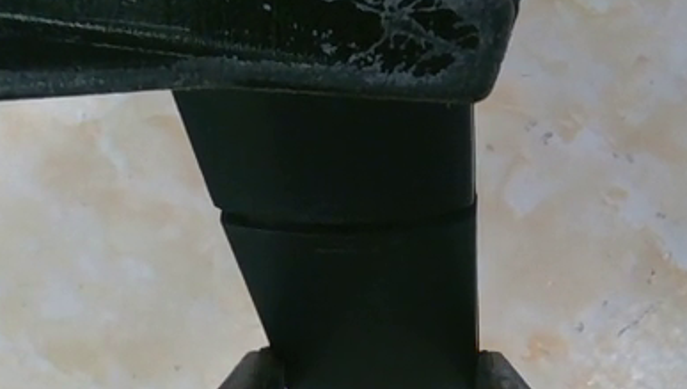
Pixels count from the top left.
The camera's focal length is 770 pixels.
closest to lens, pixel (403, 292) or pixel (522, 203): pixel (403, 292)
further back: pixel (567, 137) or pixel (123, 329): pixel (123, 329)
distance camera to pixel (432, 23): 7.3 cm
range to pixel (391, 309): 12.5 cm
